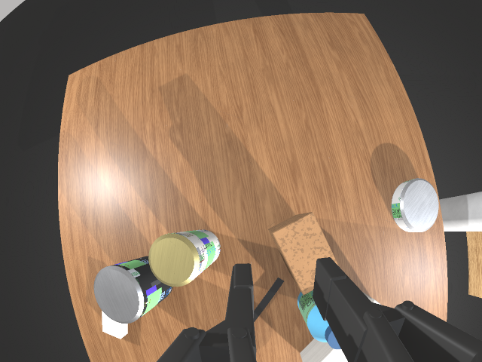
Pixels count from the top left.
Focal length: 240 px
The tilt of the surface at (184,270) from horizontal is 0°.
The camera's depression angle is 79°.
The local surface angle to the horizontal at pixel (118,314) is 0°.
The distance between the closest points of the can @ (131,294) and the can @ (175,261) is 3.7 cm.
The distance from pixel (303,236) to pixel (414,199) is 21.4 cm.
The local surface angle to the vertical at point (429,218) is 89°.
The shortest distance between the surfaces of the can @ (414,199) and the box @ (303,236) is 14.1 cm.
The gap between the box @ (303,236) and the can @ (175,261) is 7.2 cm.
